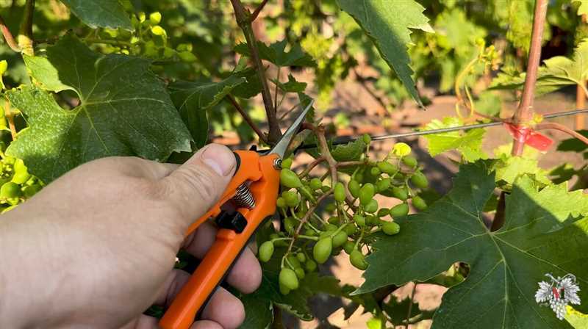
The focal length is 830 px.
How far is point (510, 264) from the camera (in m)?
0.59
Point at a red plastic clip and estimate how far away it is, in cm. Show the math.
Pixel: (529, 136)
Edge pixels: (504, 125), (550, 145)
Apparent span = sqrt((550 - 504)^2 + (145 - 125)^2) = 50 px
Real span ≈ 4.3 cm
Depth = focal length * real span / apparent span = 830 * 4.3 / 50 = 71.4 cm
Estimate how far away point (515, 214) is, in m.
0.61
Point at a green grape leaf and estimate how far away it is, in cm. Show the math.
Pixel: (98, 114)
Edge pixels: (11, 103), (177, 113)
Apparent span = sqrt((177 - 11)^2 + (113 - 103)^2) = 166 px
Real span ≈ 12.3 cm
Depth = focal length * real span / apparent span = 830 * 12.3 / 166 = 61.5 cm
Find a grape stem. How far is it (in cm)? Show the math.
Pixel: (247, 118)
Edge pixels: (227, 95), (267, 143)
Apparent span = sqrt((267 - 227)^2 + (143 - 95)^2) = 62 px
Real span ≈ 5.2 cm
Depth = focal length * real span / apparent span = 830 * 5.2 / 62 = 69.6 cm
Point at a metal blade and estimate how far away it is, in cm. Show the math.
Pixel: (290, 133)
Edge pixels: (275, 153), (313, 100)
Apparent span = sqrt((313 - 275)^2 + (153 - 100)^2) = 65 px
Real span ≈ 5.1 cm
Depth = focal length * real span / apparent span = 830 * 5.1 / 65 = 65.1 cm
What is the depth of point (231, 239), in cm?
59.2
